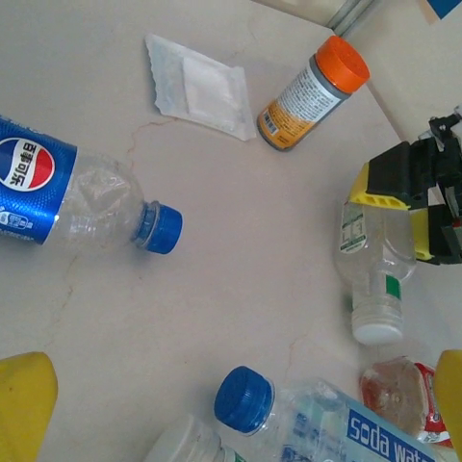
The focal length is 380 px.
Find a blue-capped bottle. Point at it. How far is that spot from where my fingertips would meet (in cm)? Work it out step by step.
Where the fingertips would meet: pixel (243, 371), depth ≈ 9.4 cm
Blue-capped bottle: pixel (4, 178), depth ≈ 17.0 cm
Ahead = object depth - fingertip depth = 17.0 - 9.4 = 7.6 cm
Right of the fingertips ≈ -10.7 cm
Down from the fingertips ≈ -5.8 cm
Total distance = √(ahead² + right² + down²) = √(7.6² + (-10.7)² + (-5.8)²) = 14.3 cm
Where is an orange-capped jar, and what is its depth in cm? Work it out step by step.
Location: (336, 71)
Opposite edges: (266, 140), (356, 51)
Size in the image = √((356 - 266)² + (140 - 51)²) = 127 px
Physical size ≈ 11.5 cm
Depth = focal length × physical size / size in the image = 380 × 11.5 / 127 = 34.4 cm
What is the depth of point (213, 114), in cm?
35.9
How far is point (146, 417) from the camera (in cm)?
20.8
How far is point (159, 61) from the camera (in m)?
0.35
